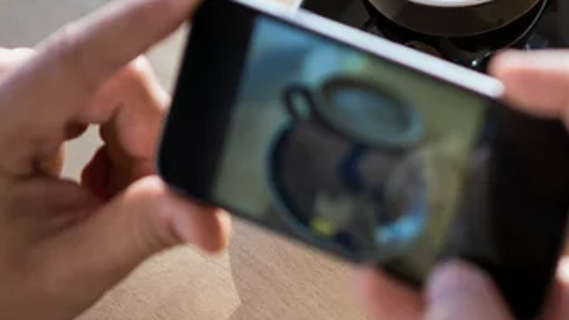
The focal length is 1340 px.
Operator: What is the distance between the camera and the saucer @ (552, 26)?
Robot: About 57.1 cm
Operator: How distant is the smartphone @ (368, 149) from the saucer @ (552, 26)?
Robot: About 15.7 cm
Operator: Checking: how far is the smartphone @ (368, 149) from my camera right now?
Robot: About 44.0 cm
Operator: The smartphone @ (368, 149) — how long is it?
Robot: About 13.7 cm
